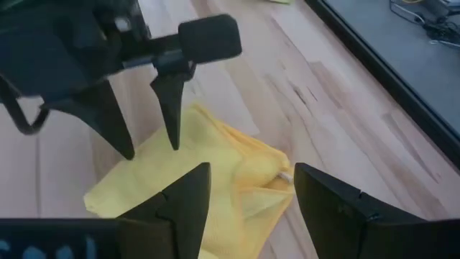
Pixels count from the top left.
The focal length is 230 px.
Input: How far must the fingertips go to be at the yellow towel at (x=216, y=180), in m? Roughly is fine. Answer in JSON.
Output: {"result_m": 0.13}
